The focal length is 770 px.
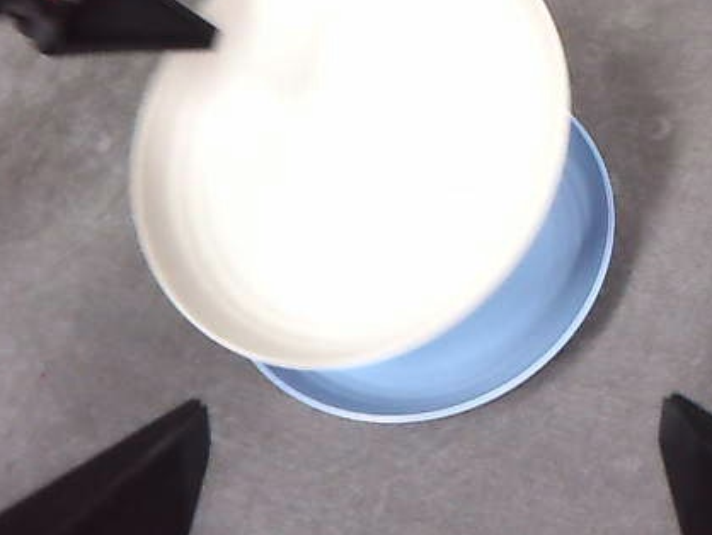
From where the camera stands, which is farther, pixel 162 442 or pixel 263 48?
pixel 263 48

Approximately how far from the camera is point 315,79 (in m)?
0.350

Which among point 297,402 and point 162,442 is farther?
point 297,402

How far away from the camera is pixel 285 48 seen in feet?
1.157

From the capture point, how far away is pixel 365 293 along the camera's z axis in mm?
321

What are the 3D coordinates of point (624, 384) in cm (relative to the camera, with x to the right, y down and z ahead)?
(12.1, 5.3, 34.0)

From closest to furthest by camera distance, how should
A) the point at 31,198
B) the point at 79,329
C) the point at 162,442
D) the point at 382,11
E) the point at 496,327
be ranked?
the point at 162,442
the point at 382,11
the point at 496,327
the point at 79,329
the point at 31,198

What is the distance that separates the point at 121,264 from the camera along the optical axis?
0.451 metres

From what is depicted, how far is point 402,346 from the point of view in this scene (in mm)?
299

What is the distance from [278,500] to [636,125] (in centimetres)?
26.2

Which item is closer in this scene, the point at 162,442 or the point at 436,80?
the point at 162,442

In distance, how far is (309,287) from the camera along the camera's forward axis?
0.332 meters

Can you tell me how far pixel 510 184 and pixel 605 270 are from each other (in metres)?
0.070

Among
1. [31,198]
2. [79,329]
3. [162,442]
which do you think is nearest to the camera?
[162,442]

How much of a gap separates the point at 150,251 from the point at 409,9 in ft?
0.503

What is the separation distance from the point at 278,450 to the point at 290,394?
1.28 inches

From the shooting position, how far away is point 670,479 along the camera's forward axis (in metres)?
0.115

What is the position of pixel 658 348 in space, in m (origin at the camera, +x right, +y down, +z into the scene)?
(0.138, 0.037, 0.342)

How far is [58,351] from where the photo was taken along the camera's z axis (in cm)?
43.8

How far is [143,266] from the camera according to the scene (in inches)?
17.54

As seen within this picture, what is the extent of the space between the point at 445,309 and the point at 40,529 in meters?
0.227

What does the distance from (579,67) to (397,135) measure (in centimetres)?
14.8

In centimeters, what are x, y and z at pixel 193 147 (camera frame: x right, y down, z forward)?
(-7.4, -5.5, 35.8)
